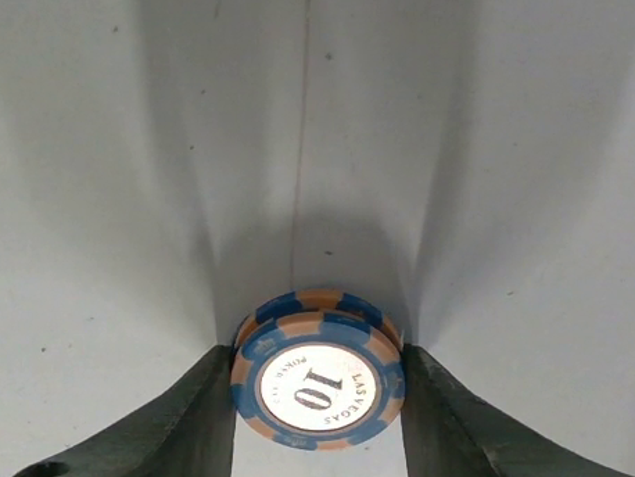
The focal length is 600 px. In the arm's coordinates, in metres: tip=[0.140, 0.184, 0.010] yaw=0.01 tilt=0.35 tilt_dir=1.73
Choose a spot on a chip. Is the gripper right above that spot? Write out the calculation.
Chip: at (315, 365)
Going straight down, the gripper lands at: (320, 359)
Gap right in the image ≈ -0.001 m
Gap up in the image ≈ 0.008 m
Image right, in the arm's axes = (cos(yaw), sin(yaw)) = (cos(0.01), sin(0.01)) = (1.000, 0.010)
Image up, in the arm's axes = (-sin(yaw), cos(yaw)) = (-0.010, 1.000)
Move = gap right · image right + gap up · image up = -0.001 · (1.000, 0.010) + 0.008 · (-0.010, 1.000) = (-0.001, 0.008) m
New position = tip + move = (0.140, 0.184) + (-0.001, 0.008) = (0.139, 0.192) m
Length of the move = √((-0.001)² + 0.008²) = 0.008 m
Lined up (within 0.02 m)? 0.008 < 0.02, so yes
